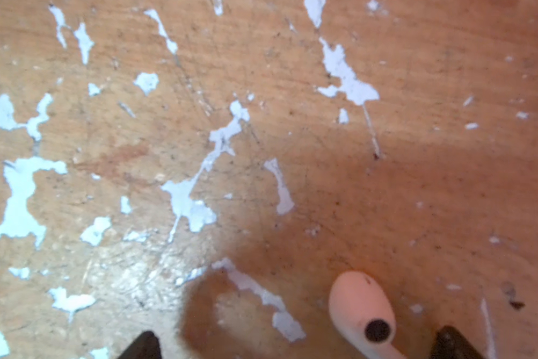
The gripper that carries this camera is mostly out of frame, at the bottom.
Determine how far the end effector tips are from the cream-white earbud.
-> 2.2 centimetres
